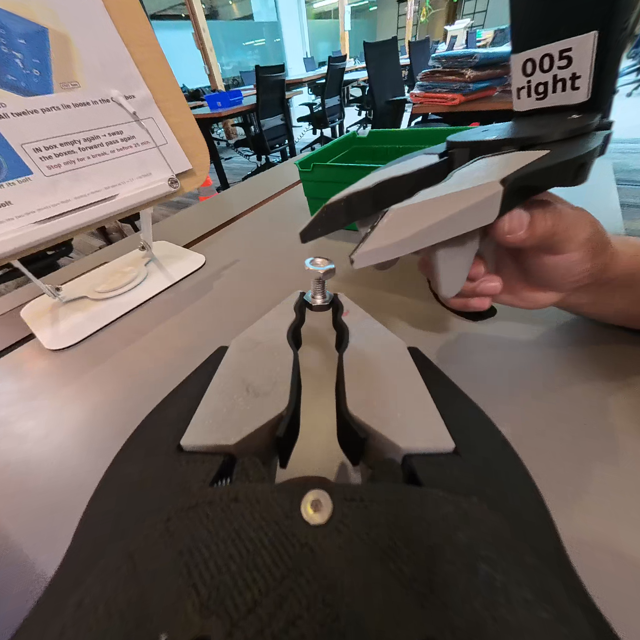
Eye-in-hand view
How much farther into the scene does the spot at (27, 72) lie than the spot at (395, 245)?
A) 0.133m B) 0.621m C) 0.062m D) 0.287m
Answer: A
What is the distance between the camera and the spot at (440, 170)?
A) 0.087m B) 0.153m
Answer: B
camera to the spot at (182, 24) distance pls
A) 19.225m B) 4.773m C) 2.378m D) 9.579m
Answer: B
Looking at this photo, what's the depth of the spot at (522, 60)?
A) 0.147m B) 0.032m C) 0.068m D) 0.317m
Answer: A
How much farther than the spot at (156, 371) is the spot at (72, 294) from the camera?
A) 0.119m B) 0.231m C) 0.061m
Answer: A
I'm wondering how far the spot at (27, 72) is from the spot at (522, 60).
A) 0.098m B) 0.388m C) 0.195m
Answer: B
